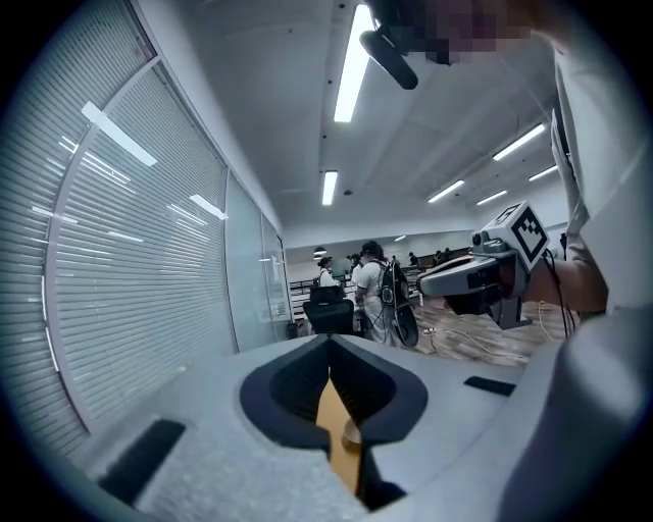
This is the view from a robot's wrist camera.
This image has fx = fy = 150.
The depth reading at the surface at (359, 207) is 4.54 m.
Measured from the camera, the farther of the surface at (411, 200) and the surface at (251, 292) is the surface at (411, 200).
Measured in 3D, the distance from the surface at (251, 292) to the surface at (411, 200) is 5.37 m.
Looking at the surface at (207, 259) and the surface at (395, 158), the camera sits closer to the surface at (207, 259).
